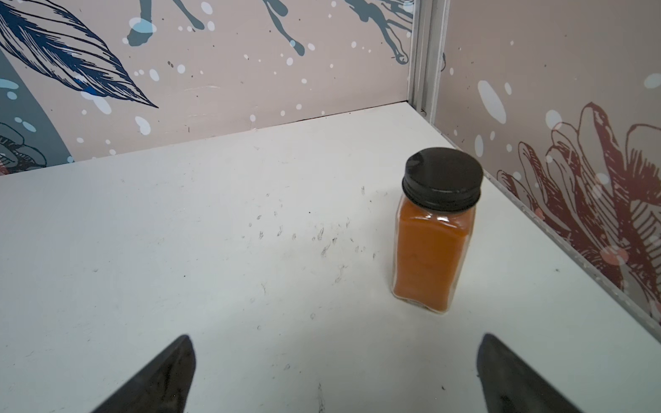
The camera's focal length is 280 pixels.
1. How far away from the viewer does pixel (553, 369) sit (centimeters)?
17.9 centimeters
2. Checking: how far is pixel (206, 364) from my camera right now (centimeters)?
20.1 centimeters
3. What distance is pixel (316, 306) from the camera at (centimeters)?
22.3 centimeters
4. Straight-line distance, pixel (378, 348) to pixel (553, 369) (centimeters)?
10.7 centimeters
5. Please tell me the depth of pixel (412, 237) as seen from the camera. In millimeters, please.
172 millimeters
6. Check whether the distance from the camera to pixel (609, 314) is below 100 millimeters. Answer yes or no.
No
